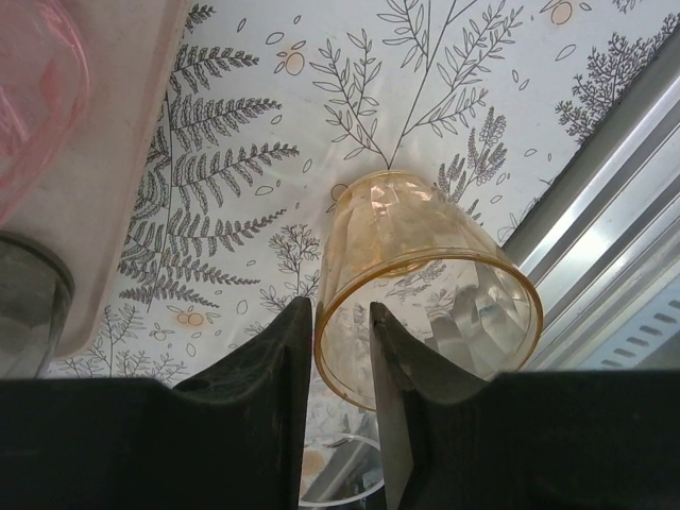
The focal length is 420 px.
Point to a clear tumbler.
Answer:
(340, 472)

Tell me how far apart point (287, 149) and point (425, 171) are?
0.061 meters

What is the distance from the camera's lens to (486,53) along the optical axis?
0.514ft

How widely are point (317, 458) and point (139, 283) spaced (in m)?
0.196

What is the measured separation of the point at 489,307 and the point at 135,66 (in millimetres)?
157

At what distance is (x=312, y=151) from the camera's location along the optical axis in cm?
17.4

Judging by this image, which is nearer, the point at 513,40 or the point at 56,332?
the point at 513,40

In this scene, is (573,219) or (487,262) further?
(573,219)

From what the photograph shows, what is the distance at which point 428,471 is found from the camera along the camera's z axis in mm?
61

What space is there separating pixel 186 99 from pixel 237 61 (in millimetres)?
25

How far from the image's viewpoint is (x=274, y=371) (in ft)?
0.268

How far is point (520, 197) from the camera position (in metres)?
0.194

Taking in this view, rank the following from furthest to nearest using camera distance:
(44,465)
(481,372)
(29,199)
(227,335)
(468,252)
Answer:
(227,335)
(29,199)
(481,372)
(468,252)
(44,465)

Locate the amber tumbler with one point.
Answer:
(425, 267)

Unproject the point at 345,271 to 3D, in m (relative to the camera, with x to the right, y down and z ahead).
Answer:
(0.003, 0.005, 0.128)

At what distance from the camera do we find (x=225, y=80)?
0.511ft

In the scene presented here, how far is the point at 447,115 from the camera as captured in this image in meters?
0.169

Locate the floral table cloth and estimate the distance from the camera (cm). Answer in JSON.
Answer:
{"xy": [425, 86], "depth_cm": 16.2}

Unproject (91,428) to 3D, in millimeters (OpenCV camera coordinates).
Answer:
(-19, 13, 32)

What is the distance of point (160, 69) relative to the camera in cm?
15.1
